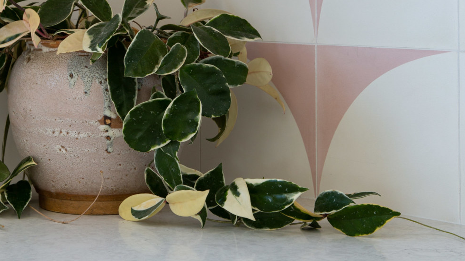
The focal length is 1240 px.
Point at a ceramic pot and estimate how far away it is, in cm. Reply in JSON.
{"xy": [73, 131], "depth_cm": 142.2}
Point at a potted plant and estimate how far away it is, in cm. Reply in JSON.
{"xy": [112, 104], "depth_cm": 141.8}
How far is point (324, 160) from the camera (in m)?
1.537
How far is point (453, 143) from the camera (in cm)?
142.3
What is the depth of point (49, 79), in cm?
143.0
